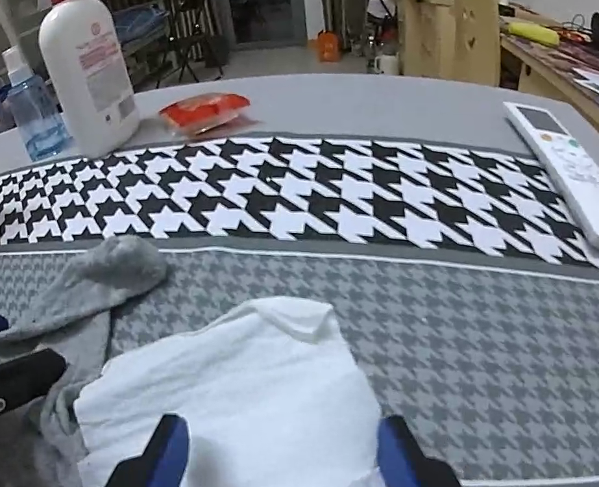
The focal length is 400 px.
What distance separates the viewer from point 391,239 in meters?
0.199

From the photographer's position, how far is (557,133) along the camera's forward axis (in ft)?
0.857

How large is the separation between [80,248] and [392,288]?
0.182 m

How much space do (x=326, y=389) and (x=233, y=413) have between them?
34 mm

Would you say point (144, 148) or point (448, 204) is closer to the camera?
point (448, 204)

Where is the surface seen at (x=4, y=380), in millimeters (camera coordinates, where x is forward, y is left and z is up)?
(111, 109, -45)

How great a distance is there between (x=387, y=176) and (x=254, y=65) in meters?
3.265

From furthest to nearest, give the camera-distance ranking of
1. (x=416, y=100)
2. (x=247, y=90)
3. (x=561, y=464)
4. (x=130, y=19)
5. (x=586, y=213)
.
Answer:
(x=130, y=19)
(x=247, y=90)
(x=416, y=100)
(x=586, y=213)
(x=561, y=464)

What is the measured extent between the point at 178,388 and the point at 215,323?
1.18 inches

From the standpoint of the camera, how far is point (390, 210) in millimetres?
218

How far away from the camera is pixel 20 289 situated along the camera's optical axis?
0.649ft

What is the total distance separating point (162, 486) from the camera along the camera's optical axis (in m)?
0.079

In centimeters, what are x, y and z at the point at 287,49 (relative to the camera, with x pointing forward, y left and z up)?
(350.5, 9.7, 188.4)

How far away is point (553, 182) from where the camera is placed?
24.0 centimetres

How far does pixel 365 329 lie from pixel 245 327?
0.160 feet

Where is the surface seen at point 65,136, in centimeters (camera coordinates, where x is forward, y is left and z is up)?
(36.2, 24.3, 12.5)

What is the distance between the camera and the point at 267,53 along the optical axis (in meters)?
3.408

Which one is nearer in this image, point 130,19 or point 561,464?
point 561,464

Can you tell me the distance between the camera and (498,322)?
0.511 feet

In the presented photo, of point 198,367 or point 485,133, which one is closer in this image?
point 198,367

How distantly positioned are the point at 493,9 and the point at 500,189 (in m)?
0.719

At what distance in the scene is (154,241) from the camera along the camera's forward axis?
214 millimetres

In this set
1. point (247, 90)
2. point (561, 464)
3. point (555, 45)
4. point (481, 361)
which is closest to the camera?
point (561, 464)
